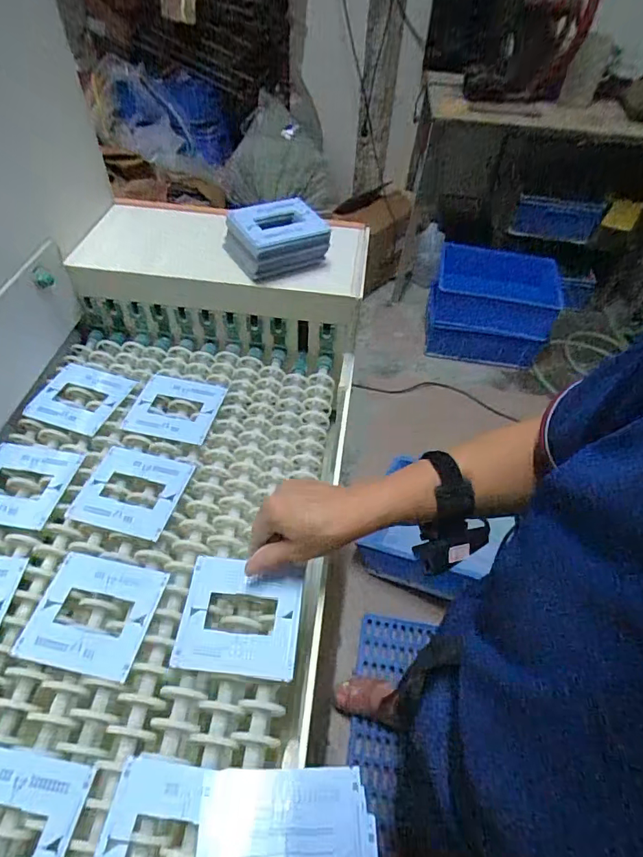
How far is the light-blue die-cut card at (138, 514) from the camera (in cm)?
54.1
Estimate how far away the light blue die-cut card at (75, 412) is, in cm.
63.4
